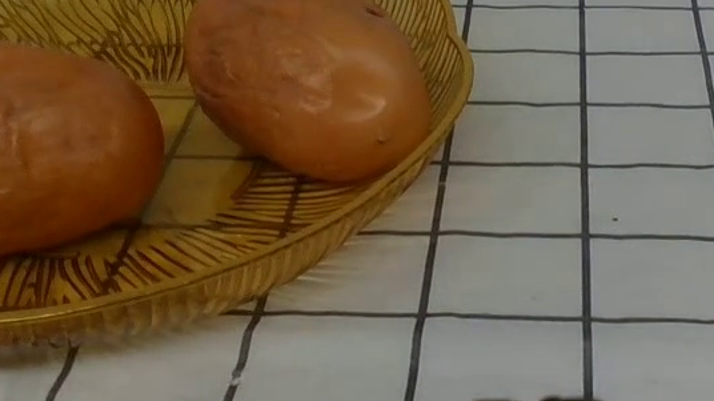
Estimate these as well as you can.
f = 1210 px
How far away does the surface at (386, 376) sit from the point where this was shot?
Answer:
About 33.0 centimetres
How far away does the surface at (360, 24) sit from the point where this was shot?
Answer:
About 38.0 centimetres
How far away does the surface at (219, 388) sit from the point where this was shot?
Answer:
About 33.4 centimetres
How far away does the surface at (199, 149) sit from the point where this was shot?
Answer:
About 43.2 centimetres
How far away does the surface at (481, 172) sit from the point where this was shot?
Answer:
About 40.8 centimetres
How far away does the surface at (557, 180) sit from the point where this was shot?
Answer:
About 40.0 centimetres
Checking: how far is the surface at (219, 388) from the surface at (557, 180)?
Answer:
About 13.6 centimetres
